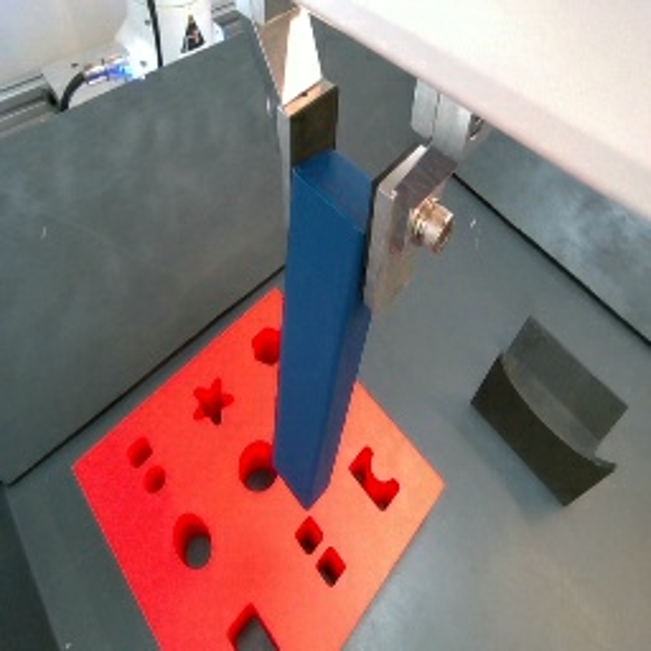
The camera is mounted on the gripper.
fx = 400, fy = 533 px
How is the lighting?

Bright, with soft shadows

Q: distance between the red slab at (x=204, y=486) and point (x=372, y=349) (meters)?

0.224 m

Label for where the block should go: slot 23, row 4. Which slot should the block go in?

The block should go in slot 23.

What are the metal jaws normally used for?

Gripping and holding objects

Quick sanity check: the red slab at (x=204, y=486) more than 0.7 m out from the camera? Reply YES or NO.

NO

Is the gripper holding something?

Yes, it is holding a long block.

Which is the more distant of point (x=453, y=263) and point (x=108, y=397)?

point (x=453, y=263)

